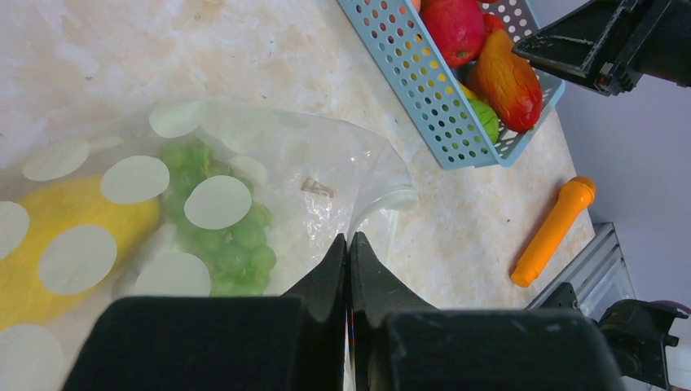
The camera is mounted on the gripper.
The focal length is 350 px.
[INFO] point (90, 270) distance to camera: 193 millimeters.
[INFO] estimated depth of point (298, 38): 349 millimeters.
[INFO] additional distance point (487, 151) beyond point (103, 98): 108 millimeters.
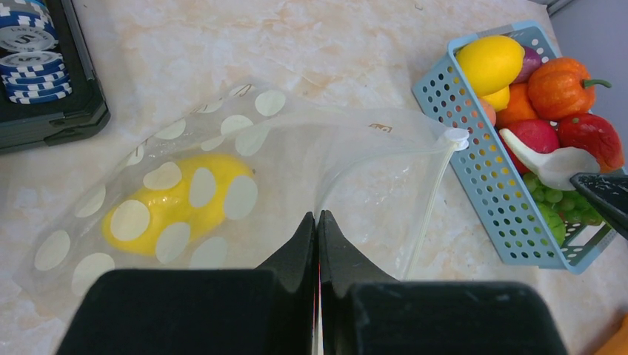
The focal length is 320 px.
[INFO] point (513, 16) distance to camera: 594 millimeters.
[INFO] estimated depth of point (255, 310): 32 millimeters.
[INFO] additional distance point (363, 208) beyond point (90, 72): 113 millimeters.
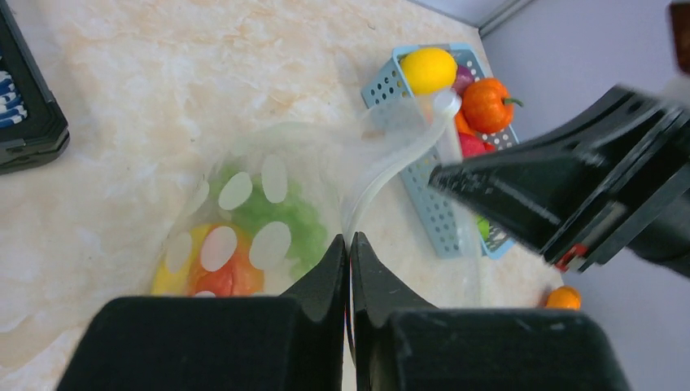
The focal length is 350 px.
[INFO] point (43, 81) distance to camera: 245 millimeters.
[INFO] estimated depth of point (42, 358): 241 millimeters.
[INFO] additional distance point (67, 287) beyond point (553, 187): 56 millimeters.
